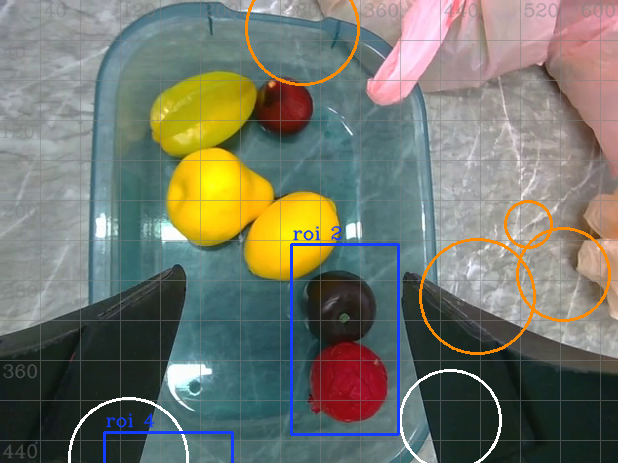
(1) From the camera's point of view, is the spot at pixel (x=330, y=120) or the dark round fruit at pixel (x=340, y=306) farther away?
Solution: The spot at pixel (x=330, y=120)
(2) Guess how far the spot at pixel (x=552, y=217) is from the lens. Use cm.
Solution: 43.9 centimeters
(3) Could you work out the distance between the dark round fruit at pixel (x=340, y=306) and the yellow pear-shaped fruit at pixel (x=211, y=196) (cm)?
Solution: 13.3 centimeters
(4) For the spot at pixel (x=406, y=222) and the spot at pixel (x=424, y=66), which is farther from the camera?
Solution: The spot at pixel (x=406, y=222)
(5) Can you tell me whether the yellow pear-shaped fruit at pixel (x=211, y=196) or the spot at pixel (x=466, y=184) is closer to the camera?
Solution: The yellow pear-shaped fruit at pixel (x=211, y=196)
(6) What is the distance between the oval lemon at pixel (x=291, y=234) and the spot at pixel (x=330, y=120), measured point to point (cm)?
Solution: 14.6 centimeters
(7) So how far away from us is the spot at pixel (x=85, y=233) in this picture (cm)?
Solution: 31.9 centimeters
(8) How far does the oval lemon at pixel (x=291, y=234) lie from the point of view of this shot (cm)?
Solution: 29.7 centimeters
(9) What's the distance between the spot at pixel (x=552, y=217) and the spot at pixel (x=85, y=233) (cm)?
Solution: 49.0 centimeters
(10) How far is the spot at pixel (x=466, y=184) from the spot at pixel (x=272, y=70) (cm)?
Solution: 23.9 centimeters
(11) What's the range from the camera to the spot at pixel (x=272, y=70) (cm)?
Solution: 36.9 centimeters
